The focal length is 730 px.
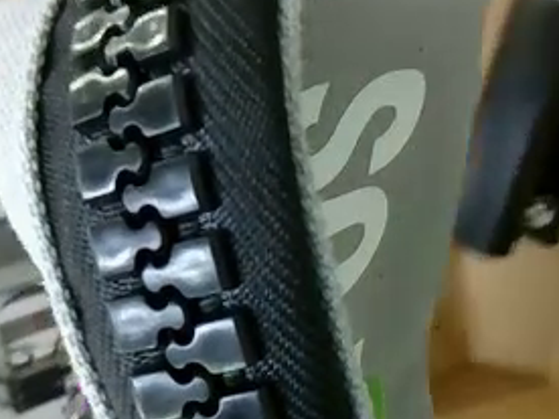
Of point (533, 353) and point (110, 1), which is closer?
point (110, 1)

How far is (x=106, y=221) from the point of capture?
0.262 ft

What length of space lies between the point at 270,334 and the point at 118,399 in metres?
0.02

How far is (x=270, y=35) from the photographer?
8.0cm

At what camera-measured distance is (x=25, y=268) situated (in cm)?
194.5

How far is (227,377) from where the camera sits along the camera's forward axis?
80mm

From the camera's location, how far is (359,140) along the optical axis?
127mm

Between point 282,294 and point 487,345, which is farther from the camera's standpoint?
point 487,345

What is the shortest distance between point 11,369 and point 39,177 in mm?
1933

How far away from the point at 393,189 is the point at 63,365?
1910 mm

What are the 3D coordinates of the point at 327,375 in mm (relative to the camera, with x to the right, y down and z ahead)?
(5, 19, 82)

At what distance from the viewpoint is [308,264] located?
8.0cm

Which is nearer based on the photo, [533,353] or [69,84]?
[69,84]

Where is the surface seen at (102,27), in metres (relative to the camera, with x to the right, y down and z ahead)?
(-0.020, -0.021, 0.082)

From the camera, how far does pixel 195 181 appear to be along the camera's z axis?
0.255 ft

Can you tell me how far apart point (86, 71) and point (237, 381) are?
0.04m

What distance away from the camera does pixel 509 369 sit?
326 millimetres

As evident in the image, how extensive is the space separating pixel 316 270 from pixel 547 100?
0.19m

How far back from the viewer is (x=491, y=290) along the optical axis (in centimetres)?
32.7

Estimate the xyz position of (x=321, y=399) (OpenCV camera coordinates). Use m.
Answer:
(0.005, 0.022, 0.082)

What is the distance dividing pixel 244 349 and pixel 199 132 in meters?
0.02
